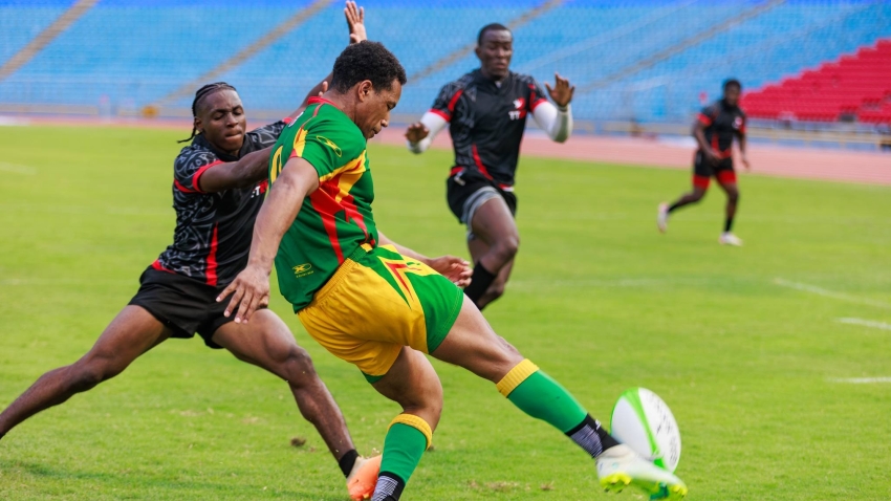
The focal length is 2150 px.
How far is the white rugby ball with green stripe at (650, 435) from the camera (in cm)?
876.6
